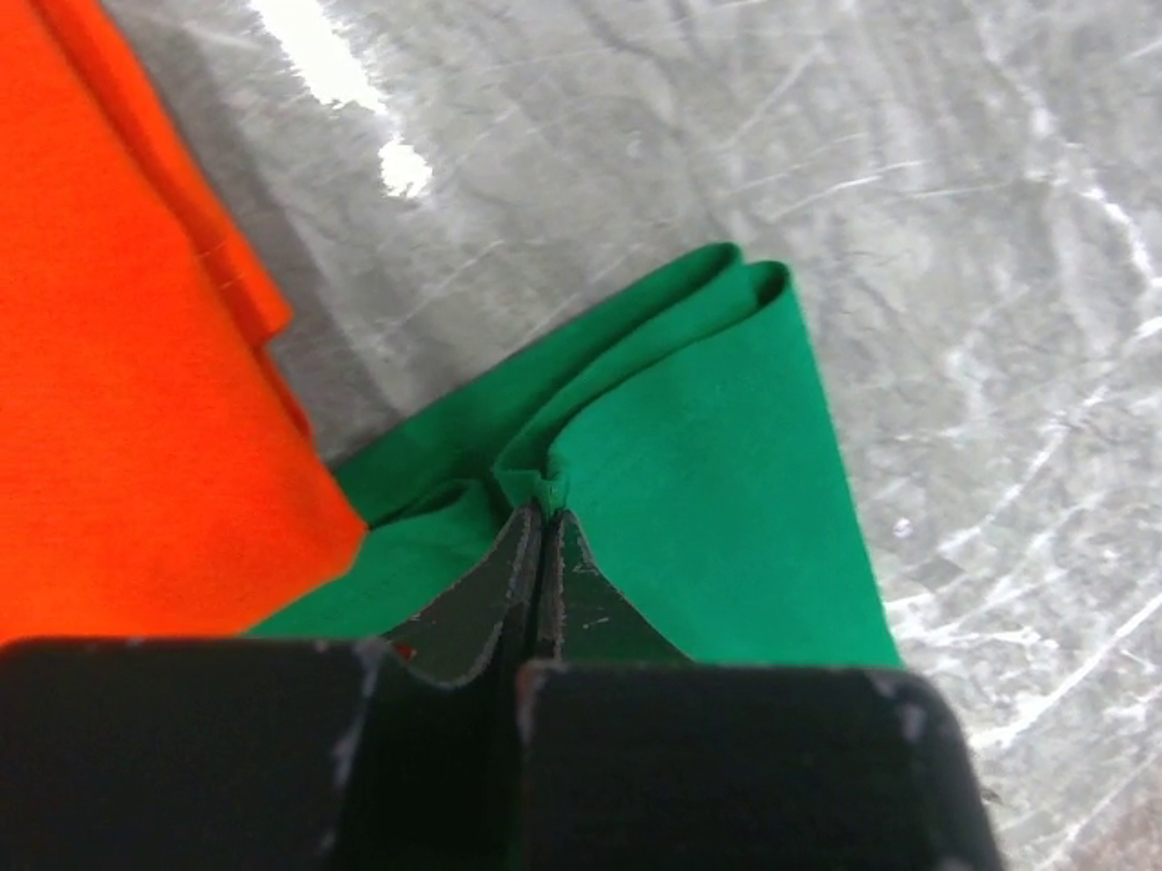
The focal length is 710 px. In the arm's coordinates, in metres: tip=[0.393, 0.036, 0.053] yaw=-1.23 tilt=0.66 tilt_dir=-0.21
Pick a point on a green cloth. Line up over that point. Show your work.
Green cloth: pixel (667, 416)
Going straight down, the gripper lands at: (524, 492)
Gap right in the picture ≈ 0.044 m
Gap up in the picture ≈ 0.010 m
Picture right, in the arm's axes = (cos(yaw), sin(yaw)) = (cos(-1.23), sin(-1.23)) = (0.334, -0.942)
Picture up, in the arm's axes = (-sin(yaw), cos(yaw)) = (0.942, 0.334)
Move = gap right · picture right + gap up · picture up = 0.044 · (0.334, -0.942) + 0.010 · (0.942, 0.334) = (0.024, -0.038) m
Goal = tip + move = (0.393, 0.036) + (0.024, -0.038) = (0.417, -0.002) m
Length of the move = √(0.024² + (-0.038)²) = 0.045 m
Lined up already (within 0.02 m)? 0.045 ≥ 0.02, so no
